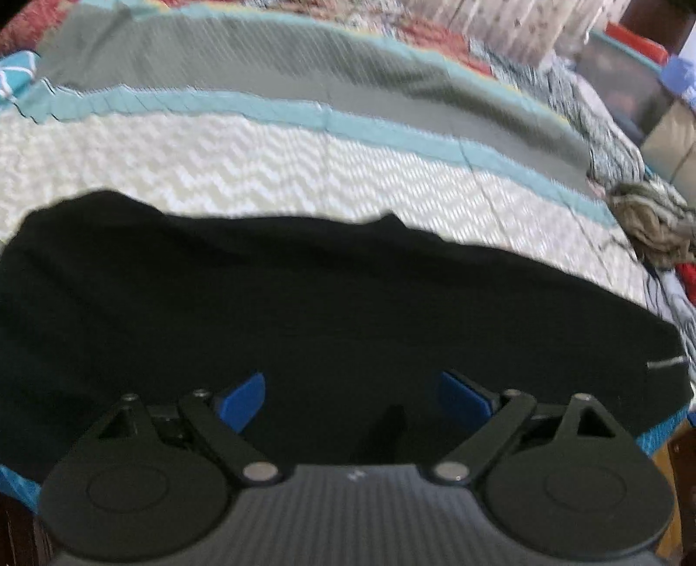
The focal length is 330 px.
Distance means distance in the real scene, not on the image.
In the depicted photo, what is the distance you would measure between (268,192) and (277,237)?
8.4 cm

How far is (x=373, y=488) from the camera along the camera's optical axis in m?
0.054

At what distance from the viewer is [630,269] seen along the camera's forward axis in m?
0.434

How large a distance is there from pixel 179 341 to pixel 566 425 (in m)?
0.192

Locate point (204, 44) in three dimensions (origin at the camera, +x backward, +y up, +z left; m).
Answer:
(-0.400, 0.459, 0.274)

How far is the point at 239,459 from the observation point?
0.205 feet

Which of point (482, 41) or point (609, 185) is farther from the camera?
point (482, 41)

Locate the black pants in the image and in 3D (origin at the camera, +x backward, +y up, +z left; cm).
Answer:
(305, 305), at (-21.4, -0.4, 3.4)

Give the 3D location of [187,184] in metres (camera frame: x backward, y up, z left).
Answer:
(-0.252, 0.104, 0.153)

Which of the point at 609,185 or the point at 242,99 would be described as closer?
the point at 242,99

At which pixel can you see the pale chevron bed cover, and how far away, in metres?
(218, 166), 0.280 metres

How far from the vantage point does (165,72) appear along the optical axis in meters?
0.367

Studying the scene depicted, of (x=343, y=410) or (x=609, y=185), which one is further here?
(x=609, y=185)

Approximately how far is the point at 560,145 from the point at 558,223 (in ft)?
1.128

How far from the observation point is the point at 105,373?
14.2cm

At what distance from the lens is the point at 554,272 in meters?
0.312

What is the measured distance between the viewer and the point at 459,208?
36.7cm

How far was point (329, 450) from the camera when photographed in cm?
16.8

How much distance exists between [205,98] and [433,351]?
442 mm
